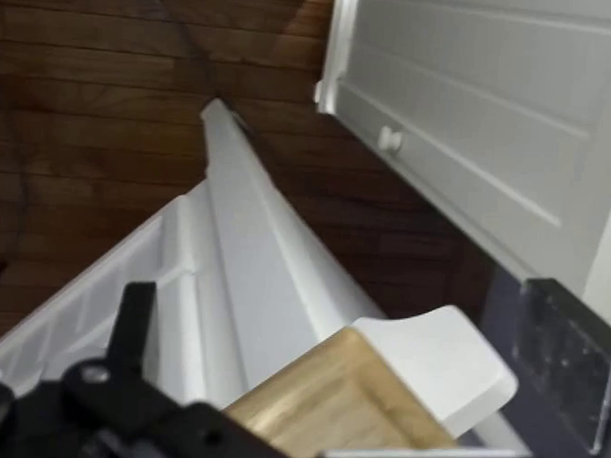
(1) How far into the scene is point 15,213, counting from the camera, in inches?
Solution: 47.3 inches
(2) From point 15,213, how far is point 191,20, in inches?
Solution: 19.1 inches
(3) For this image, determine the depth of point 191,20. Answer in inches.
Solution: 45.4 inches
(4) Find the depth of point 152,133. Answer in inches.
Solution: 47.5 inches
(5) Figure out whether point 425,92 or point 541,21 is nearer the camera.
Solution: point 541,21
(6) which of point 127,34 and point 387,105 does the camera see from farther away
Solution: point 127,34
